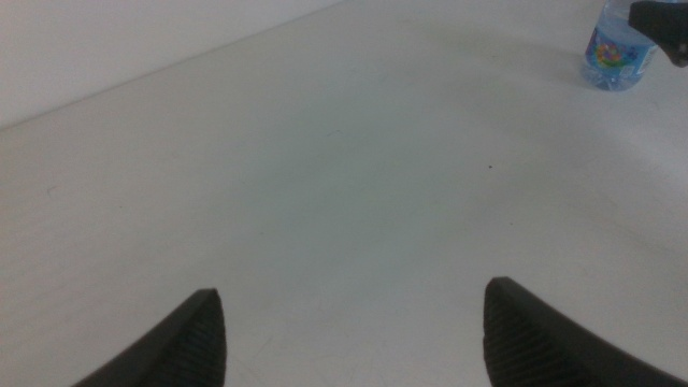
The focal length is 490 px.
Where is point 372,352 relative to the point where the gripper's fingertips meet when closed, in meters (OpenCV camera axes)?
(0.016, 0.082, 0.228)

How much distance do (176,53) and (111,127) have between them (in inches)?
5.00

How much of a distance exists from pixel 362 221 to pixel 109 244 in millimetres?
219

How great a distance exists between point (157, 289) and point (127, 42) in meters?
0.308

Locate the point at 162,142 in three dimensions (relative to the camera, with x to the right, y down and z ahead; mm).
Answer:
(-188, -53, 508)

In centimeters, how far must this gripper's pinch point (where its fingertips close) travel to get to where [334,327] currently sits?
25.1

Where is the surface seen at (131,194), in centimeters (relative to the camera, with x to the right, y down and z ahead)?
(-20.0, 0.1, 46.0)

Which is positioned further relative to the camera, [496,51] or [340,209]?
[496,51]

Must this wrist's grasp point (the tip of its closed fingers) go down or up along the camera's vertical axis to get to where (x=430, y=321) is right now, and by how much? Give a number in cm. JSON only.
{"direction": "down", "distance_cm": 6.4}

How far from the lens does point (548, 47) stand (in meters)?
0.593

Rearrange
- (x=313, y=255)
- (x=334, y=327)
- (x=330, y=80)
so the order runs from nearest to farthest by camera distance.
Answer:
(x=334, y=327), (x=313, y=255), (x=330, y=80)

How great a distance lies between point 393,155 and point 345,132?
0.060 m

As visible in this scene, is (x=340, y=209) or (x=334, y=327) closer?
(x=334, y=327)

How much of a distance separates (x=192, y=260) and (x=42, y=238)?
14.1 centimetres

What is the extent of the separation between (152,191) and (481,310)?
31.1 centimetres

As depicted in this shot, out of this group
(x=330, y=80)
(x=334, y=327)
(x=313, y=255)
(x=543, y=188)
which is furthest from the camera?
(x=330, y=80)

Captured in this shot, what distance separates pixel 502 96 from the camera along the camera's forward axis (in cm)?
53.5

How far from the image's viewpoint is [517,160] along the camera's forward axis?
469mm

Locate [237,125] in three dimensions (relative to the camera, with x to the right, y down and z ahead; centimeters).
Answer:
(-11.5, -7.3, 52.2)

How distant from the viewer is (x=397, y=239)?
413 mm

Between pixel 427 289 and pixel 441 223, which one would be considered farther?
pixel 441 223

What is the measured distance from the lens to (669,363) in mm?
334

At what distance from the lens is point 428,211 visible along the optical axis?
432 mm

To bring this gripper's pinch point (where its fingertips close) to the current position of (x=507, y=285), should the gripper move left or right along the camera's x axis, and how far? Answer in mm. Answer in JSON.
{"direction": "right", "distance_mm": 33}

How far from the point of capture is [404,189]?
449 millimetres

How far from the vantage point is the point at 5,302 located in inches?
15.16

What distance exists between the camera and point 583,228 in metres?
0.412
